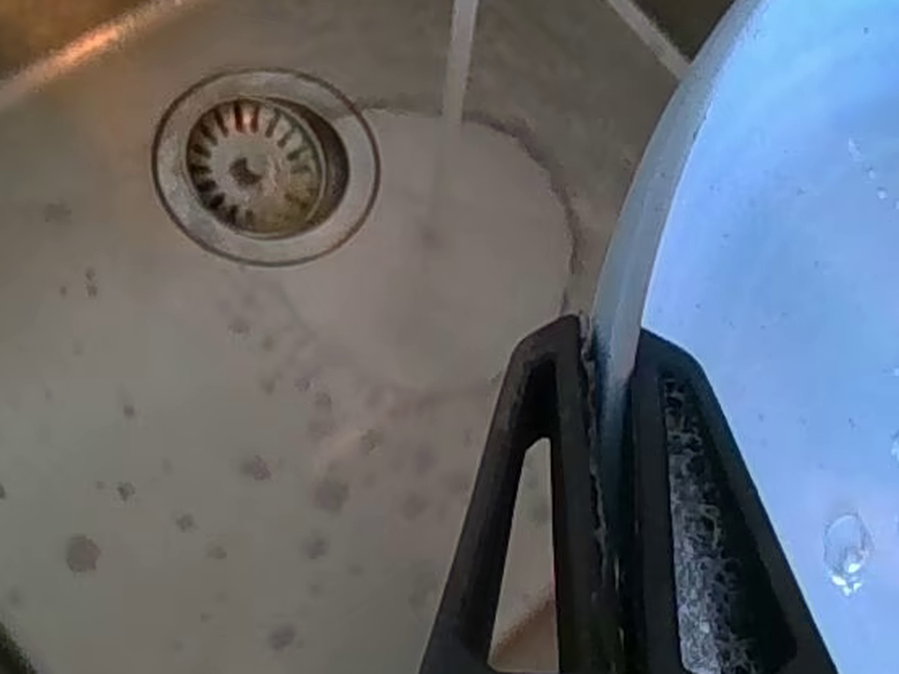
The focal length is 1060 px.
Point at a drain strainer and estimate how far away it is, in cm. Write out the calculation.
Position in the image: (266, 153)
Edges: (154, 167), (378, 167)
Size in pixels = 378 - 154 = 224 px
Actual size ~ 12.5 cm
Distance = focal length * actual size / size in pixels = 1060 * 12.5 / 224 = 59.2 cm
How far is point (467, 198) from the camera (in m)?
0.618
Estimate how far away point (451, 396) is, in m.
0.576
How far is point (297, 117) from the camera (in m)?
0.614
